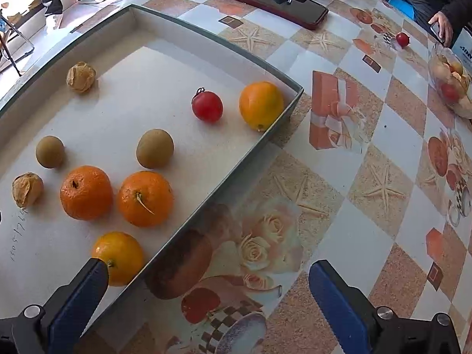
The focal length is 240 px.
Measured across, the tomato at column 207, row 108 comes to 1.0 inches.
The vector from the tray at column 151, row 60 to the orange at column 86, row 194 has a length of 5.8 inches.
The image puts the tray at a depth of 8.1 inches.
Of the tomato at column 207, row 108 and the orange at column 86, row 194, the camera is closer to the orange.
